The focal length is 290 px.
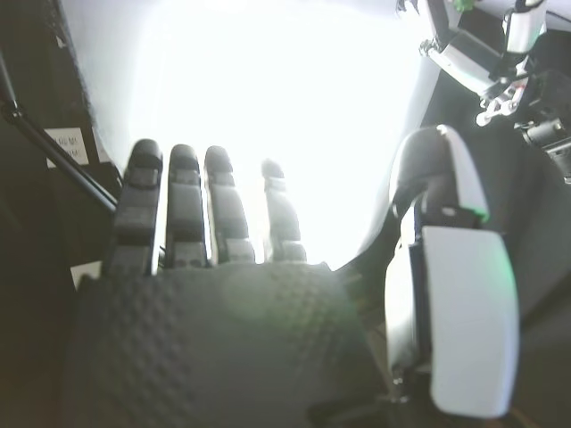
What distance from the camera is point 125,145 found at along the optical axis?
0.33m

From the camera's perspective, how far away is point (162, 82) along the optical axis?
31.5cm

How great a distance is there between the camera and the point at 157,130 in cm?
33.8

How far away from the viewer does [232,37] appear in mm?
325

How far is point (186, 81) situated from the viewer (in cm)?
32.7

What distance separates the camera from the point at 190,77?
326 millimetres
